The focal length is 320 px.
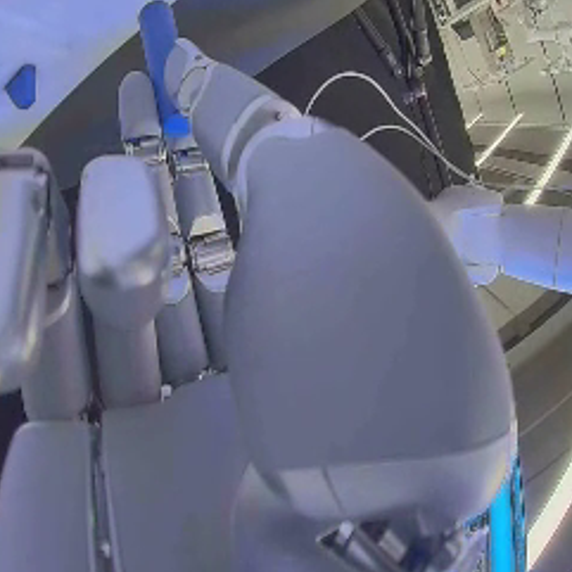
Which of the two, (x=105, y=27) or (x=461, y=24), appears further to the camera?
(x=461, y=24)

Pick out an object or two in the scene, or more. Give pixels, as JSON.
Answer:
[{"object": "slim blue peg", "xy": [155, 48]}]

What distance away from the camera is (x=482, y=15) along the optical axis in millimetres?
2430

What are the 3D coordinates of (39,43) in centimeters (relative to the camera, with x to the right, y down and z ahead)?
(-14.6, -10.4, 12.7)

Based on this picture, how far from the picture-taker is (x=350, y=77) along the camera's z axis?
576 millimetres

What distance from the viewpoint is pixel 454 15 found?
242.1 centimetres

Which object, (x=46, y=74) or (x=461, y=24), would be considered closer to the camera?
(x=46, y=74)

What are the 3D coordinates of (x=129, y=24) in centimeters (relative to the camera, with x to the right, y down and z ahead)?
(-11.3, -14.3, 17.6)

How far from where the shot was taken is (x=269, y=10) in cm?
30.9

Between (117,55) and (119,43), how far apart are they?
0.71 inches

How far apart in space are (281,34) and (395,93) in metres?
0.295

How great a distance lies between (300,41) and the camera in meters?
0.518

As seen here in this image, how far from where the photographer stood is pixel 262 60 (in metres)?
0.499

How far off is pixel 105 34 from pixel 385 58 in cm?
57.4

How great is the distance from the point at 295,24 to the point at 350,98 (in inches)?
8.37

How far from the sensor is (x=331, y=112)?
0.590 m

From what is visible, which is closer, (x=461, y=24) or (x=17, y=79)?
(x=17, y=79)

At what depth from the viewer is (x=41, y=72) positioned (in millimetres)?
152
